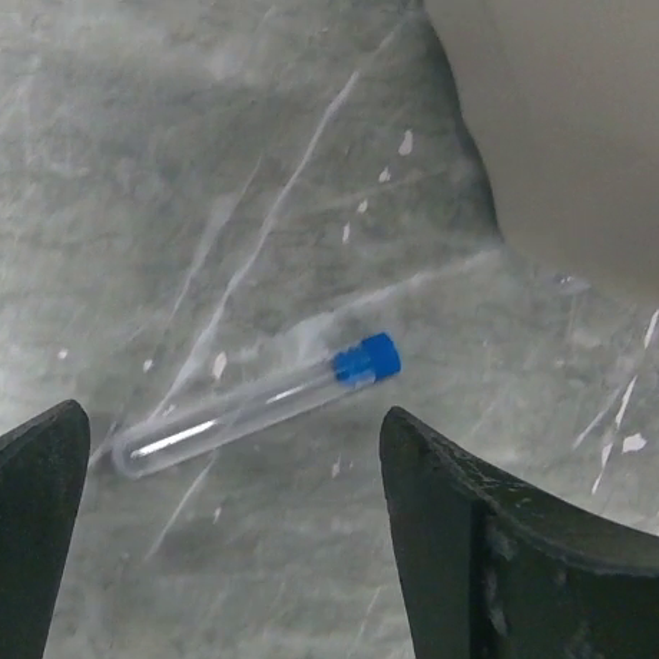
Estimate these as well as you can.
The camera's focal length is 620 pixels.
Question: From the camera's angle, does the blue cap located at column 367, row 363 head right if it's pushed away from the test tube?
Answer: yes

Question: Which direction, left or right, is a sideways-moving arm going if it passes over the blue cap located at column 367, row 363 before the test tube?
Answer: left

